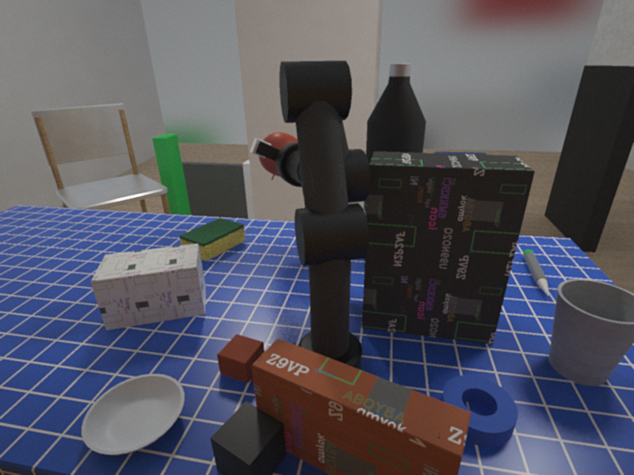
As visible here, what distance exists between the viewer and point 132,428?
350mm

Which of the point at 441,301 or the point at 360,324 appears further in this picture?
the point at 360,324

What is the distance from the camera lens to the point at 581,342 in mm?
373

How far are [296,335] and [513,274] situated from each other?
372 millimetres

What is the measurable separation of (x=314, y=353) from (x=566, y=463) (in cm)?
23.7

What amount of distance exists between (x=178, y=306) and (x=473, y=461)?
38.2 centimetres

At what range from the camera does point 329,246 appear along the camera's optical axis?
0.322m

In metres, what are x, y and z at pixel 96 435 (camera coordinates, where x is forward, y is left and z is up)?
(0.338, 0.202, -0.181)

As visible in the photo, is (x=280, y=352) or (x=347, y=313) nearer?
(x=280, y=352)

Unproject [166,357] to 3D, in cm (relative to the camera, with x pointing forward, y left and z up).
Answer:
(44.1, 18.0, -14.3)

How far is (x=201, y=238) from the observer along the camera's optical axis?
65.5cm

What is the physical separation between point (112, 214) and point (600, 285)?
0.919 m

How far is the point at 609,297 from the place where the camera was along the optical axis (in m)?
0.403

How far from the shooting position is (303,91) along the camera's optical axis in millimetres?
321

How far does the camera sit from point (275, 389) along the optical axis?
0.991ft

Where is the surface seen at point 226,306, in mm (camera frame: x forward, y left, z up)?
(530, 130, -100)

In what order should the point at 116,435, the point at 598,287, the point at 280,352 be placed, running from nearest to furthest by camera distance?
the point at 280,352
the point at 116,435
the point at 598,287

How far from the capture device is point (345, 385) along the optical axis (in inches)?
11.19

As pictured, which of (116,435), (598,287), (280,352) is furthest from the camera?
(598,287)

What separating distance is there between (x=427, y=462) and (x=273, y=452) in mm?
127

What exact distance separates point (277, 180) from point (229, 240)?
0.980m

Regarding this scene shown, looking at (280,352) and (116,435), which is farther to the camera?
(116,435)

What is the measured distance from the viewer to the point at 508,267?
40.5 cm
